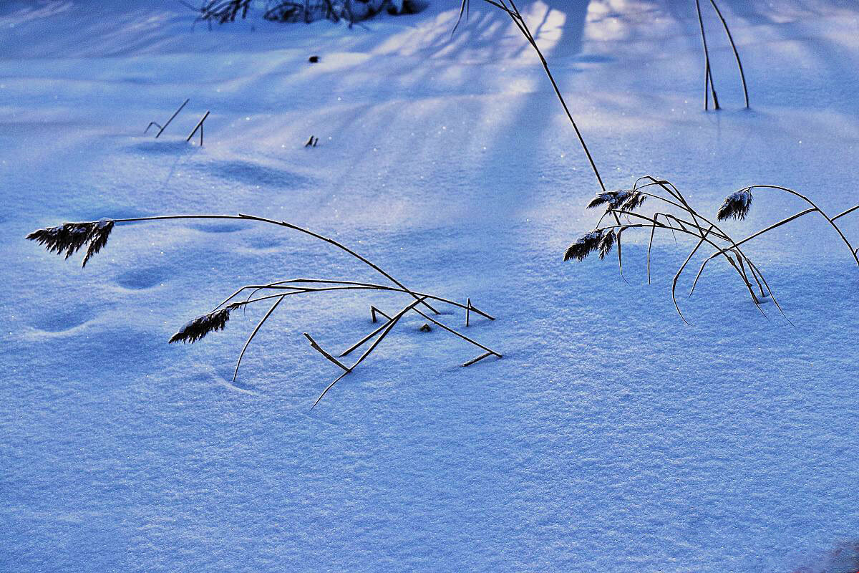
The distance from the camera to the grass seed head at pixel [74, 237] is 1.64 metres.
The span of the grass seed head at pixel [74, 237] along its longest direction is 0.12 metres.
